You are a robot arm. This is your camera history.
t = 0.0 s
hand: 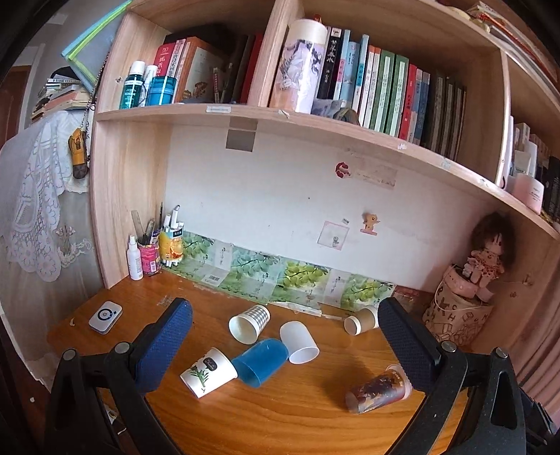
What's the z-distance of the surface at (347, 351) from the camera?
Along the camera's viewing axis, the surface at (347, 351) is 0.460 metres out.
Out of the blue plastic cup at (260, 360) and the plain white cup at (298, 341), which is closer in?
In the comparison between the blue plastic cup at (260, 360) and the plain white cup at (298, 341), the closer to the camera is the blue plastic cup.
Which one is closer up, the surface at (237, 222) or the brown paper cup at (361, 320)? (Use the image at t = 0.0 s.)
Of the surface at (237, 222) and the brown paper cup at (361, 320), nearest the camera position is the brown paper cup at (361, 320).
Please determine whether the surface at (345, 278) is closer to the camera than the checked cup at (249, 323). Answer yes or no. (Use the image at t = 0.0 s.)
no
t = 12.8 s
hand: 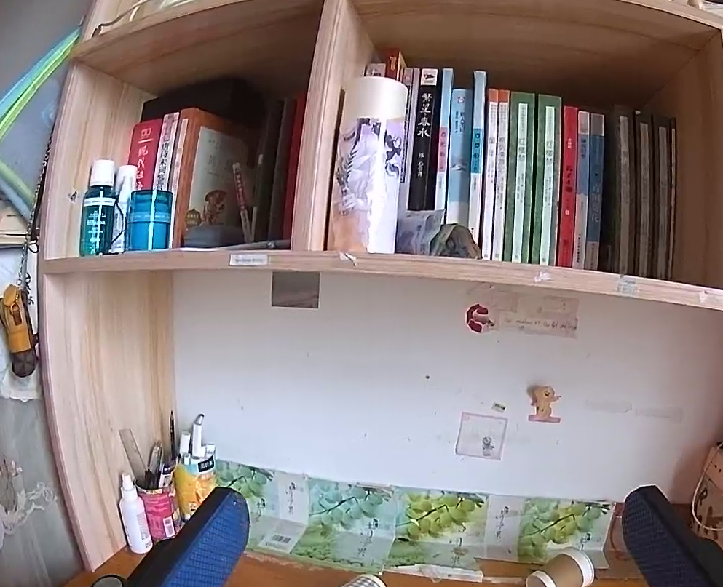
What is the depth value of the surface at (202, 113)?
From where the picture was taken, the surface at (202, 113) is about 0.590 metres away.
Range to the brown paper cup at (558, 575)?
The distance between the lens and the brown paper cup at (558, 575) is 0.472 metres.
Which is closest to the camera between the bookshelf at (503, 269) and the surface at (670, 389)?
Between the bookshelf at (503, 269) and the surface at (670, 389), the one that comes first in depth is the bookshelf at (503, 269).
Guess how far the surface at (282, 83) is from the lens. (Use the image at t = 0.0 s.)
The image puts the surface at (282, 83) at a depth of 0.271 metres.
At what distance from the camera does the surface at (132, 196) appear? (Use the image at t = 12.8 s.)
The z-distance from the camera to the surface at (132, 196) is 0.535 metres.
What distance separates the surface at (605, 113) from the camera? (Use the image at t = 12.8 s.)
The image puts the surface at (605, 113) at a depth of 0.450 metres.
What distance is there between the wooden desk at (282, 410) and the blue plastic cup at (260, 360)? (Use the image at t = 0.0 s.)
Going straight from the wooden desk at (282, 410) to the blue plastic cup at (260, 360) covers 0.106 metres.
